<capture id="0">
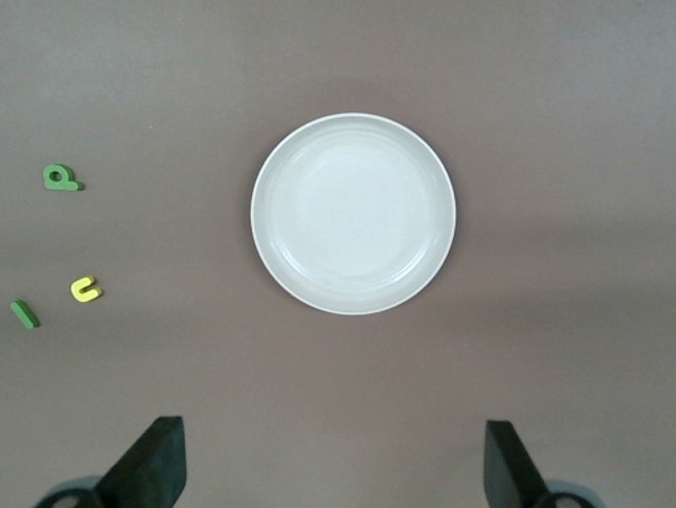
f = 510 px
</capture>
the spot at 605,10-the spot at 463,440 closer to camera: the spot at 605,10
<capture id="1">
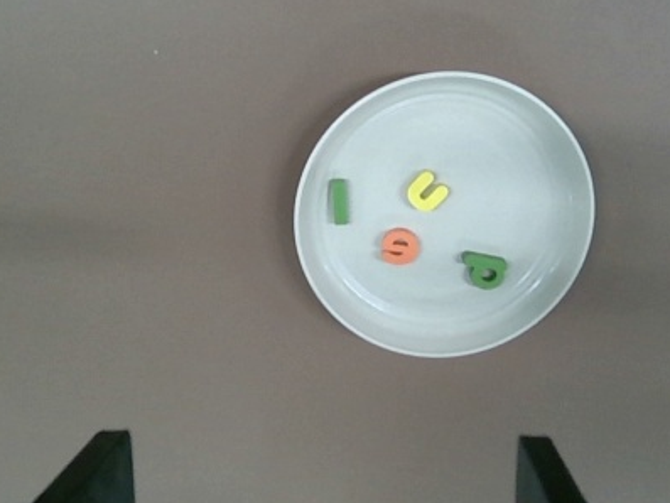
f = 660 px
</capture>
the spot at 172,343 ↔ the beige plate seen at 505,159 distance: 271 millimetres
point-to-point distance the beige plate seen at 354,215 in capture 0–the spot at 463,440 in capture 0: 288 millimetres
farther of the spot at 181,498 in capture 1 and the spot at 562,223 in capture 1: the spot at 181,498 in capture 1
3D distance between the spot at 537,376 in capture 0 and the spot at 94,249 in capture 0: 491 millimetres
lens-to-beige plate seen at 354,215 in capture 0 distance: 514 millimetres
